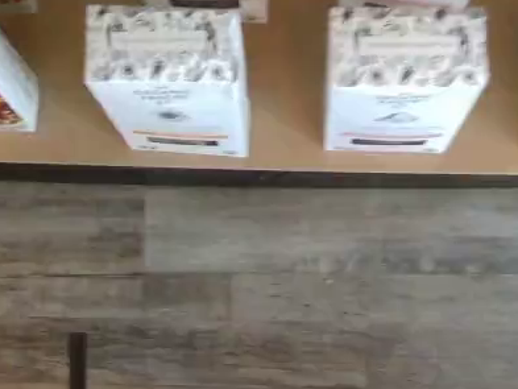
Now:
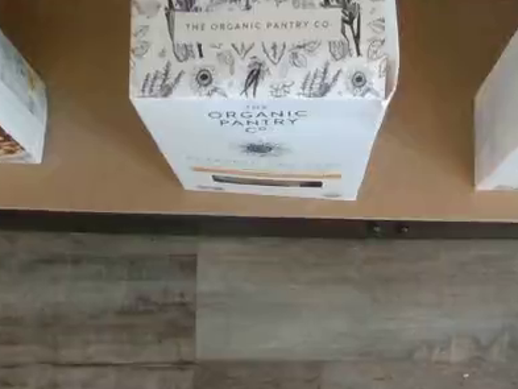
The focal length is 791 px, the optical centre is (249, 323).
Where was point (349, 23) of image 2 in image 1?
[211, 39]
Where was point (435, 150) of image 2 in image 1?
[300, 123]
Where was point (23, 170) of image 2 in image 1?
[22, 136]
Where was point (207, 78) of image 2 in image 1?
[130, 70]
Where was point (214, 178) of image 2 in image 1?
[148, 139]
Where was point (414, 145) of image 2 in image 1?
[286, 119]
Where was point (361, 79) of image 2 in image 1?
[219, 71]
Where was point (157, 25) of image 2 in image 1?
[101, 39]
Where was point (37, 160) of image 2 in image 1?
[32, 129]
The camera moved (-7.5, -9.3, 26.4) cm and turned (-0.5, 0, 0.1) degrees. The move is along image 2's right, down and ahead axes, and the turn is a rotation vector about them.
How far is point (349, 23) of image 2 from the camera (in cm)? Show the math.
Same point in image 1: (211, 39)
Lens distortion: small
Without the rotation = (211, 39) rotated by (0.5, 0, -0.1) degrees = (210, 31)
Shift in x = 210 - 349 = -139 px
Pixels from centre = 210 - 249 = -39 px
Depth = (focal length * move right - pixels from centre * move ahead) / shift = (791 * (-7.5) - (-39) * 26.4) / (-139) = (-5932.5 - (-1029.6)) / (-139) = -4902.9 / (-139) = 35.3 cm
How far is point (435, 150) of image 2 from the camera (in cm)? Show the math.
Same point in image 1: (300, 123)
Lens distortion: small
Without the rotation = (300, 123) rotated by (0.5, 0, -0.1) degrees = (300, 116)
Shift in x = 300 - 435 = -135 px
Pixels from centre = 300 - 249 = 51 px
Depth = (focal length * move right - pixels from centre * move ahead) / shift = (791 * (-7.5) - 51 * 26.4) / (-135) = (-5932.5 - 1346.4) / (-135) = -7278.9 / (-135) = 53.9 cm
